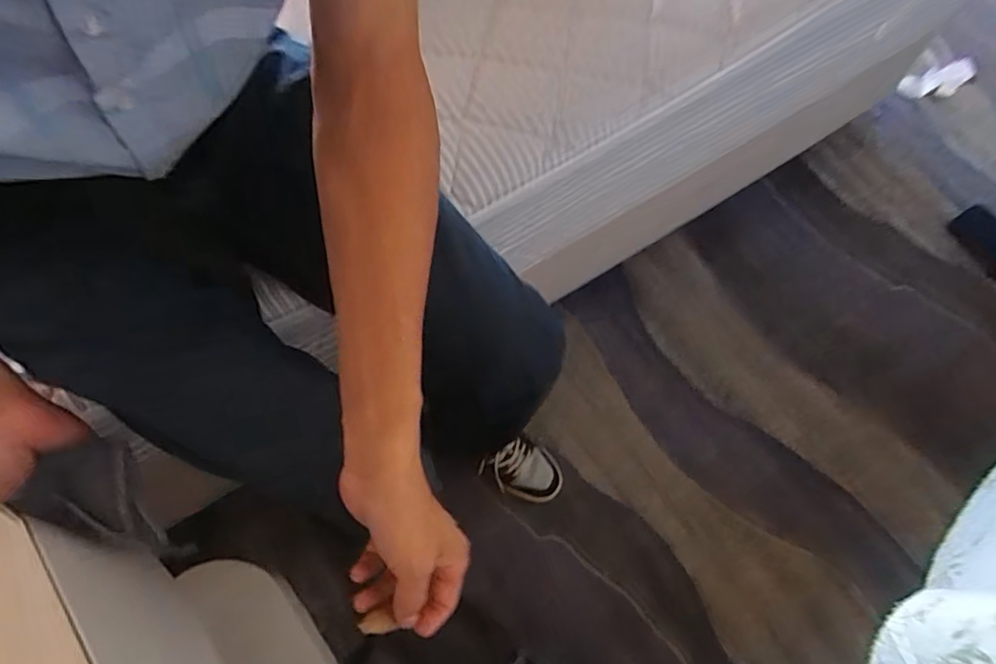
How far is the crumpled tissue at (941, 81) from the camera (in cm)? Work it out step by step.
Edge pixels: (897, 93), (976, 69)
Physical span ~ 20.6 cm
Span in pixels = sqrt((976 - 897)**2 + (93 - 69)**2) = 83 px
Focal length ~ 550 px
Distance = focal length * physical span / span in pixels = 550 * 20.6 / 83 = 136.5 cm
